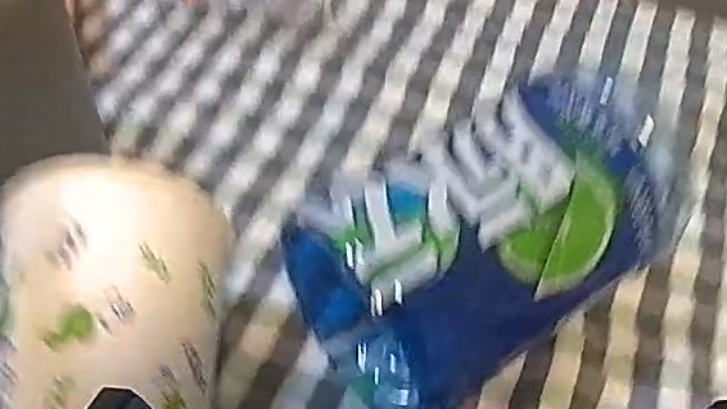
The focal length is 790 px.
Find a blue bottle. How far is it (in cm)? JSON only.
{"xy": [429, 268], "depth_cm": 18.2}
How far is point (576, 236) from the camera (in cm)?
20.1
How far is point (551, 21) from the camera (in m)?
0.359
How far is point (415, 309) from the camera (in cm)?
18.0
